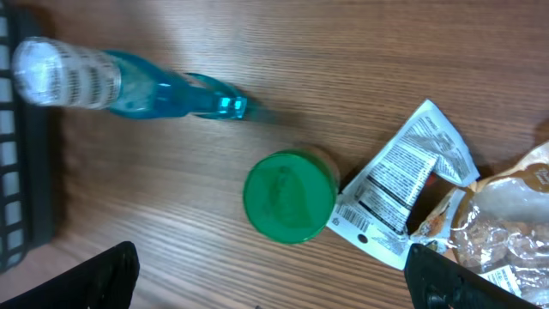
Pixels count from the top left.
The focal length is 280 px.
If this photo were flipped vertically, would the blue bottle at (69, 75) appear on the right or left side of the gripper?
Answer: left
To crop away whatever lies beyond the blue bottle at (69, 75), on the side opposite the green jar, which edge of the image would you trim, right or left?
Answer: left
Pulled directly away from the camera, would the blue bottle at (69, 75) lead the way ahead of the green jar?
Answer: no
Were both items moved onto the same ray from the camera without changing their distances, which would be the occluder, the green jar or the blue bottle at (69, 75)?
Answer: the blue bottle
